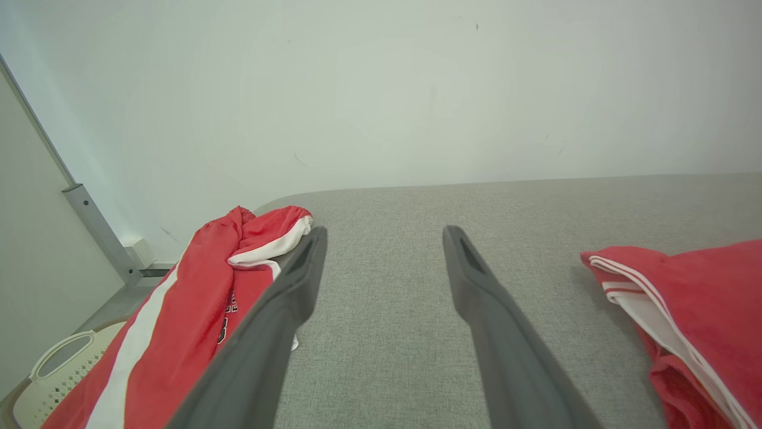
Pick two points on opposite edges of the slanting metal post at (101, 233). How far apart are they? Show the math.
Actual size ≈ 30.7 cm
Opposite edges: (71, 186), (135, 284)
Apparent size = √((135 − 71)² + (284 − 186)²) = 117 px
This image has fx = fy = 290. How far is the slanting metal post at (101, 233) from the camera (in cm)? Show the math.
Distance = focal length × actual size / apparent size = 290 × 30.7 / 117 = 76.1 cm
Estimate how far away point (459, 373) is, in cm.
21.4
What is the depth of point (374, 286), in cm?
29.4
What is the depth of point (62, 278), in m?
0.660
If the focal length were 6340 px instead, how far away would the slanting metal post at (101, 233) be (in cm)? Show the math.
Distance = focal length × actual size / apparent size = 6340 × 30.7 / 117 = 1663.6 cm
